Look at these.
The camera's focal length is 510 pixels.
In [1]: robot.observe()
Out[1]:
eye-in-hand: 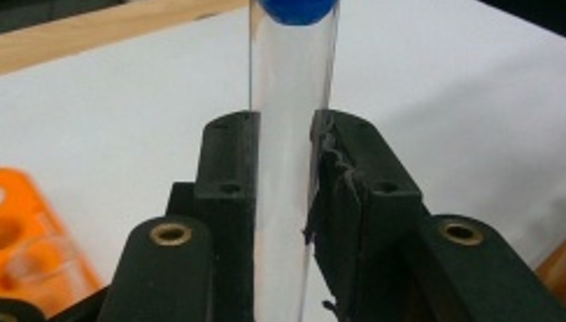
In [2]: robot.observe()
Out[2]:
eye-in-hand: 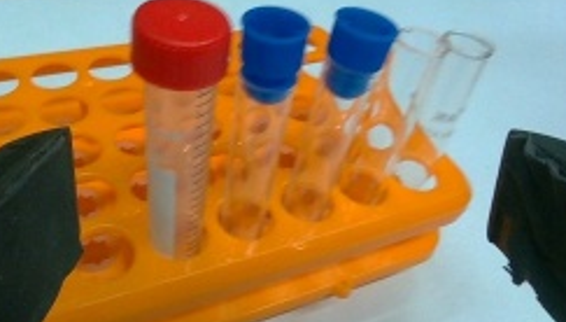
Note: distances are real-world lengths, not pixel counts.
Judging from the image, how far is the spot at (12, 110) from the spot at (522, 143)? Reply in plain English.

Straight line: 16.7 centimetres.

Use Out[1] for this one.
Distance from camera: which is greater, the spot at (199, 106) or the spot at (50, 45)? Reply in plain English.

That's the spot at (50, 45).

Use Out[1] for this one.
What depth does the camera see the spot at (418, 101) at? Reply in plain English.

Somewhere near 39.1 centimetres.

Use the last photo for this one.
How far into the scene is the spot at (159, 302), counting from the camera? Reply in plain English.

About 14.2 centimetres from the camera.

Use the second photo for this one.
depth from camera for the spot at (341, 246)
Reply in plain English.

It's roughly 16.9 centimetres from the lens.

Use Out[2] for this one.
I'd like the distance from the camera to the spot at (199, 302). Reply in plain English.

It's 15.4 centimetres away.

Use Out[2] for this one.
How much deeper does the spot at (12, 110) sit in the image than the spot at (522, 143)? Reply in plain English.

I'd say 8.9 centimetres.

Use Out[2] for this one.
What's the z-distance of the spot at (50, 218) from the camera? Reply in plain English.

I'd say 8.0 centimetres.

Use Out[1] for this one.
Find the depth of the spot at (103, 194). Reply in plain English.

Around 27.3 centimetres.

